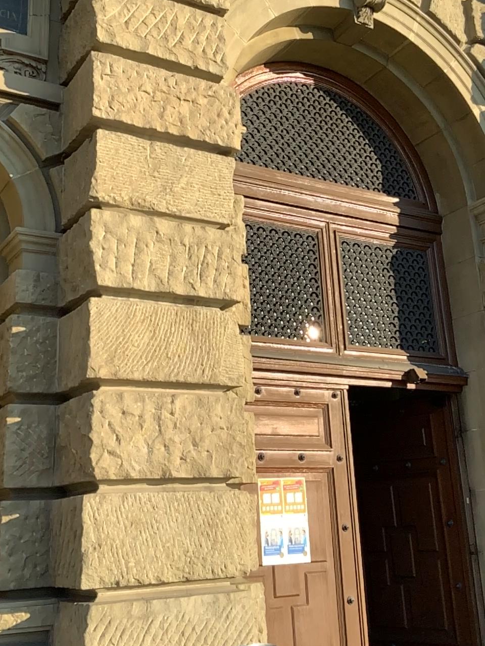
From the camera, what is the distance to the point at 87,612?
395cm

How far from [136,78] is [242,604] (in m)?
3.06

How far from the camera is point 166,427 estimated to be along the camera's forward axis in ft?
14.4

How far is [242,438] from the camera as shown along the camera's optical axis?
179 inches

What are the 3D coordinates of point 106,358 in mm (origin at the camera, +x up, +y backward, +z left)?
(-188, -4303, 722)

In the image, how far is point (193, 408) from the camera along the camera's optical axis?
14.8ft

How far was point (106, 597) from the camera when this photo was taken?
13.1ft

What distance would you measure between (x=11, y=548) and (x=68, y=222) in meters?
1.78

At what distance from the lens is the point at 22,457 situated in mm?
4433

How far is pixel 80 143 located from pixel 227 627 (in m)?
2.80

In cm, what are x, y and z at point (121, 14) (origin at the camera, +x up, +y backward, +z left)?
(189, -481, 74)

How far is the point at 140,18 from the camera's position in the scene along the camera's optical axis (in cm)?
486

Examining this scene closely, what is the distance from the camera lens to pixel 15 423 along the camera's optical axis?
4.51 metres

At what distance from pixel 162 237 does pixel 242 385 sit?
0.96 meters

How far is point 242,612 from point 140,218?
7.24 ft

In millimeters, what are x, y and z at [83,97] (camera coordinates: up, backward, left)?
(1331, -4680, 940)

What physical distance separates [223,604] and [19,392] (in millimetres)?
1605

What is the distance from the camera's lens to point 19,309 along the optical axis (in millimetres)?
4798
